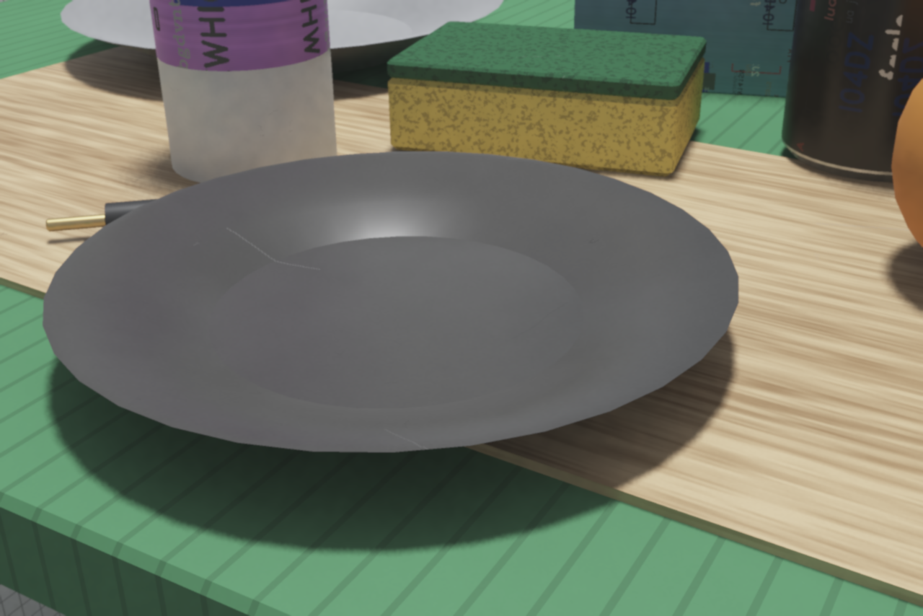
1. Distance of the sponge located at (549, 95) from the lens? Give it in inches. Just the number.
15.2
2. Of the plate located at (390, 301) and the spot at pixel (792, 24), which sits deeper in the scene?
spot at pixel (792, 24)
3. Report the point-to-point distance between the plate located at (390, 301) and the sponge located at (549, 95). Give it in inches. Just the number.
5.0
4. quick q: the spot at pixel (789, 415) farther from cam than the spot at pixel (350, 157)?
no
